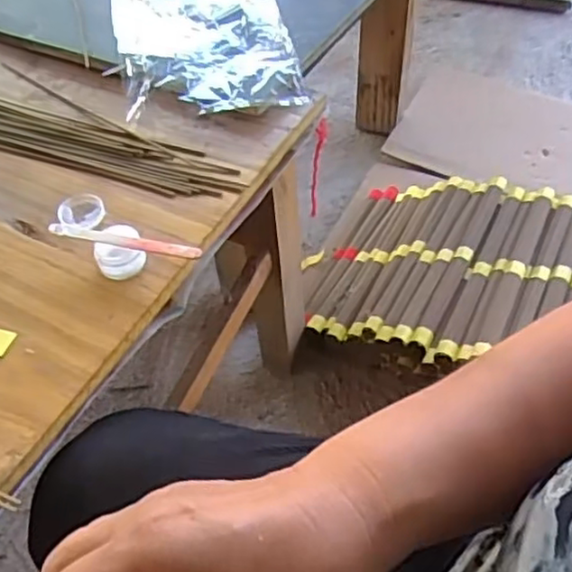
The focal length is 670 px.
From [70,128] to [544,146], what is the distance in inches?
33.83

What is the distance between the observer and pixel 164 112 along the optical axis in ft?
2.040

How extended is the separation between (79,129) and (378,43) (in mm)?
688

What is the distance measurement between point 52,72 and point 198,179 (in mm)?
253

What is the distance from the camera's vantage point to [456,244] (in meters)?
0.897

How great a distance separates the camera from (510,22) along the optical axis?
1458mm

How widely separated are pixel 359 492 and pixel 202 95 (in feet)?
1.524

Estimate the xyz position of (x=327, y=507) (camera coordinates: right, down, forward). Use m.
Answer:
(0.013, 0.074, 0.233)

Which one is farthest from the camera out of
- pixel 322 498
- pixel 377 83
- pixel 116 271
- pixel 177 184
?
pixel 377 83

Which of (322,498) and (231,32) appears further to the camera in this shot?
(231,32)

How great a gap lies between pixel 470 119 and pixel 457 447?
1.072 meters

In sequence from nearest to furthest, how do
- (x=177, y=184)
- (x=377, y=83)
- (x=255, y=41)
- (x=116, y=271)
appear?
(x=116, y=271), (x=177, y=184), (x=255, y=41), (x=377, y=83)

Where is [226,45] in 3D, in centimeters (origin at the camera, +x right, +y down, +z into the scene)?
(-6.0, -24.0, 65.1)

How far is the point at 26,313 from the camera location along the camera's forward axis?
0.483m

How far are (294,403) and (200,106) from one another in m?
0.459

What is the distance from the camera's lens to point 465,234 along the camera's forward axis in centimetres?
90.6

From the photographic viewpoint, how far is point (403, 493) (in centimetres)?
24.2

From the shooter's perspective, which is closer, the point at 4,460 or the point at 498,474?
the point at 498,474

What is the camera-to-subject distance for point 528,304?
817mm

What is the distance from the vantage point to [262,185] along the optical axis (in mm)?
580

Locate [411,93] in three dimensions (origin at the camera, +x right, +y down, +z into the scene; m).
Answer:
(0.243, -0.373, 1.294)

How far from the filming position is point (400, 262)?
0.921 metres
